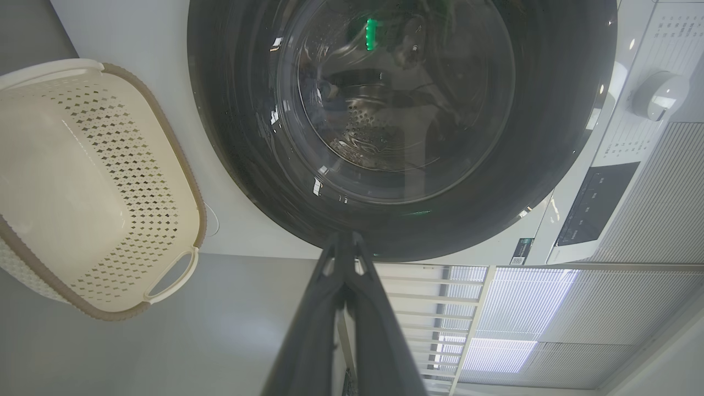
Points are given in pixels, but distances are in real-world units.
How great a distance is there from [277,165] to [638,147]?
491mm

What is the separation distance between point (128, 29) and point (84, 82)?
0.093 metres

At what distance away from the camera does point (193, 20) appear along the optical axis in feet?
0.924

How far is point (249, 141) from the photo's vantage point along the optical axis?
36.0 cm

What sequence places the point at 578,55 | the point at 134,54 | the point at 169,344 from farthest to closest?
1. the point at 169,344
2. the point at 134,54
3. the point at 578,55

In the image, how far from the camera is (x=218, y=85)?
0.321 m

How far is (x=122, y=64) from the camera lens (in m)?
0.358

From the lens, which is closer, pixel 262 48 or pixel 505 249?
pixel 262 48

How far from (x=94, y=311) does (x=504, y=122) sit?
525 mm

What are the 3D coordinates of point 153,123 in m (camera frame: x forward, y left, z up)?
(0.381, 0.290, 0.105)

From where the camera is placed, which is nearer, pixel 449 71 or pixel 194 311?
pixel 449 71

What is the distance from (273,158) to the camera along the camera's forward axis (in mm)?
378

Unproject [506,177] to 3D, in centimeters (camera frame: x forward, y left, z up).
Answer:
(35.0, -20.2, 2.3)

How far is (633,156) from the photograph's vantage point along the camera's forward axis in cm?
34.7

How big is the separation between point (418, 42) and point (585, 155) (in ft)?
0.876

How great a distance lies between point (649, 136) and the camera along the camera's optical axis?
0.331 metres

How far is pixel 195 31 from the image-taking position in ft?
0.943

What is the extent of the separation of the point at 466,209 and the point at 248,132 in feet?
1.051

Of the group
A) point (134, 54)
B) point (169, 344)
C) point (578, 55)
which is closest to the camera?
point (578, 55)

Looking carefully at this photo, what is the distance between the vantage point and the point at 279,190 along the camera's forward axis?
399 mm

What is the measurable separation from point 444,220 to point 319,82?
0.265m

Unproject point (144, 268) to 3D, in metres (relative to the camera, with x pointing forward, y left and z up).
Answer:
(0.397, 0.315, -0.111)

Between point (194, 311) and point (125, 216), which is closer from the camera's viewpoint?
point (125, 216)
